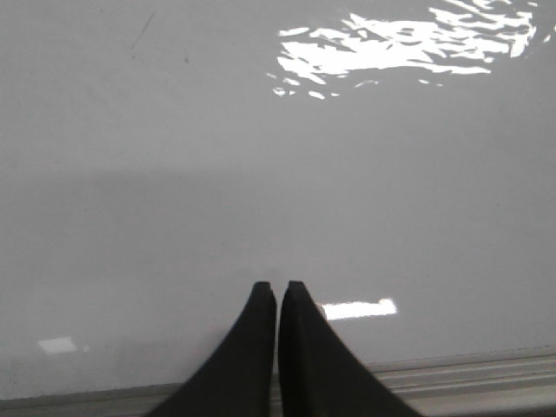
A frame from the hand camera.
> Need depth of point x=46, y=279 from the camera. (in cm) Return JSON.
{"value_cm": 14.9}
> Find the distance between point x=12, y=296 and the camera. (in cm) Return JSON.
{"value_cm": 14.8}
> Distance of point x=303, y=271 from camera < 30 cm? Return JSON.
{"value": true}
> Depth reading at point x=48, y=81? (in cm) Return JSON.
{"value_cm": 16.0}
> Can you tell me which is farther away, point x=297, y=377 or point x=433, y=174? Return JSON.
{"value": "point x=433, y=174"}
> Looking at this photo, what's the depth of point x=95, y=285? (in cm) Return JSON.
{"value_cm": 14.9}
